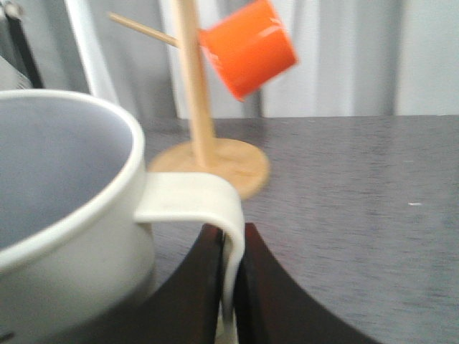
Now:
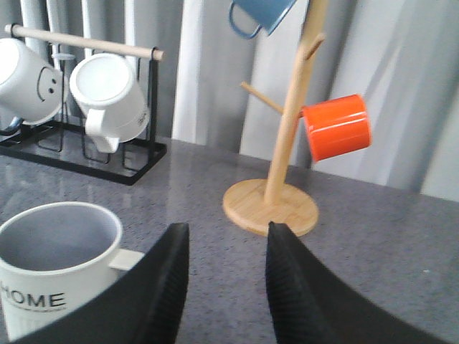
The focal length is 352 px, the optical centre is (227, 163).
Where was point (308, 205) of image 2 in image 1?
[255, 157]
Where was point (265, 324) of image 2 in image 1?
hidden
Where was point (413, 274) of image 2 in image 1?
[398, 212]
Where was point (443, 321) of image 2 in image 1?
[449, 266]
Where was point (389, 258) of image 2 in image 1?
[364, 198]
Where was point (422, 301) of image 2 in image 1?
[415, 245]
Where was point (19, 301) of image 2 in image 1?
out of view
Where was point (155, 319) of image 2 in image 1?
on the gripper
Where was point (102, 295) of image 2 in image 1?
on the gripper
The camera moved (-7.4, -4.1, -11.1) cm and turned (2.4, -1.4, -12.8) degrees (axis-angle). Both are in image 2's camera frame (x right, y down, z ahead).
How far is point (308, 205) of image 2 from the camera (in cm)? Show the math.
In image 1: (255, 157)
Lens distortion: small
Corrected for the turn = (255, 157) rotated by (-2.4, 1.4, 12.8) degrees = (263, 179)
Shift in x = 263 − 308 = -45 px
Pixels from centre = 263 − 227 = 36 px
Depth = (focal length × move right − pixels from centre × move ahead) / shift = (352 × (-7.4) − 36 × (-11.1)) / (-45) = (-2604.8 − (-399.6)) / (-45) = -2205.2 / (-45) = 49.0 cm
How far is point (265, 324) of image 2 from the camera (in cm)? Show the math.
In image 1: hidden, so can't triangulate
Depth ≈ 32.1 cm
